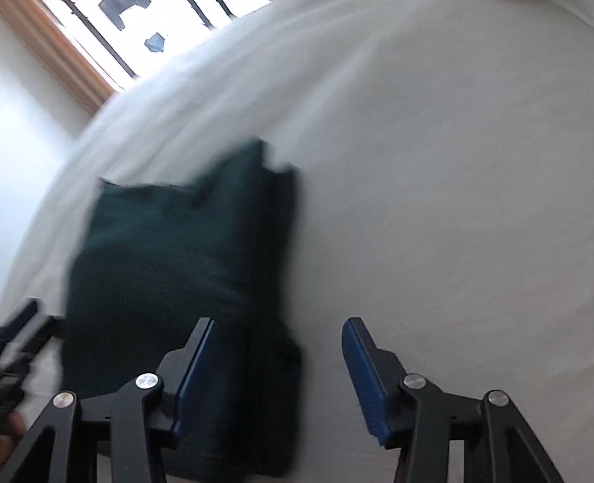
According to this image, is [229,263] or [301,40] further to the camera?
[301,40]

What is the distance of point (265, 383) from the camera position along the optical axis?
0.153 meters

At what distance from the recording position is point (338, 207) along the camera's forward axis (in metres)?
0.219

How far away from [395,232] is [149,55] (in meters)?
2.688

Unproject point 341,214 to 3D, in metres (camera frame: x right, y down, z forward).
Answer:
(0.032, -0.019, 0.214)

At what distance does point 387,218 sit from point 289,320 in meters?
0.094

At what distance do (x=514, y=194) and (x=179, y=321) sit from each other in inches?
9.25

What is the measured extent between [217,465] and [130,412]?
9.4 centimetres

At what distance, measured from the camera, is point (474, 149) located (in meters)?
0.199

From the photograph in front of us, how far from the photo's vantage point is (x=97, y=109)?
1753 millimetres

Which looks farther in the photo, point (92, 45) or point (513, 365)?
point (92, 45)

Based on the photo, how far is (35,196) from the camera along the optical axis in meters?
1.204

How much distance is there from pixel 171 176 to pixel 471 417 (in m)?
0.385

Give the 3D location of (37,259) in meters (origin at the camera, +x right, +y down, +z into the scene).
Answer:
(-0.559, 0.040, 0.468)

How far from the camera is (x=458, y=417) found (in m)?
0.064

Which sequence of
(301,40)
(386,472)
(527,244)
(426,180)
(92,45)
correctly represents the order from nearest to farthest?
(386,472), (527,244), (426,180), (301,40), (92,45)

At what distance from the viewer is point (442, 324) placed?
0.481ft

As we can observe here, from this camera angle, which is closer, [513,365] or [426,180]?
[513,365]

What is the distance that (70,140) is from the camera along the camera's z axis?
5.034 feet

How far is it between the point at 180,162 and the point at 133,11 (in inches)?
93.85

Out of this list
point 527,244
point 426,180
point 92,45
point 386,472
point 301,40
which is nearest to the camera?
point 386,472

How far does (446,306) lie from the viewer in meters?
0.151

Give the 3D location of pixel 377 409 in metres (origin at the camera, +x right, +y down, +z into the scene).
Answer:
(0.024, 0.048, 0.073)
